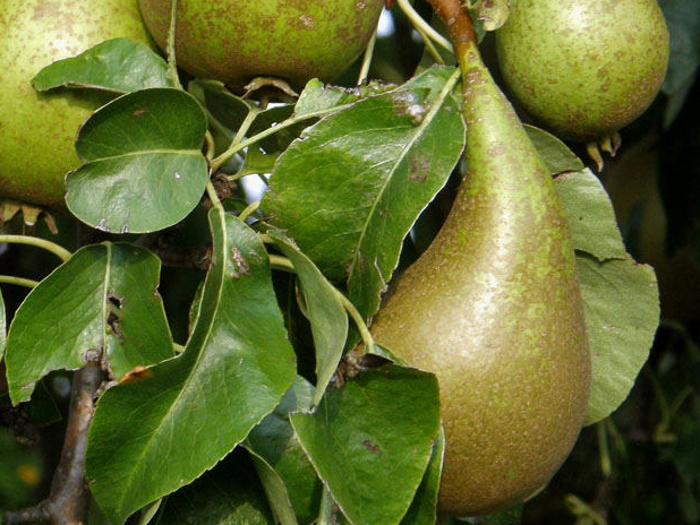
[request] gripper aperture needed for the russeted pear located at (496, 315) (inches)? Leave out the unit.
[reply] 2.1
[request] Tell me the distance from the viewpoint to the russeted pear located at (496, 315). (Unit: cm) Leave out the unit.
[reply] 49.0
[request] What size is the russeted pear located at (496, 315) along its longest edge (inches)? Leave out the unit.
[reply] 4.7
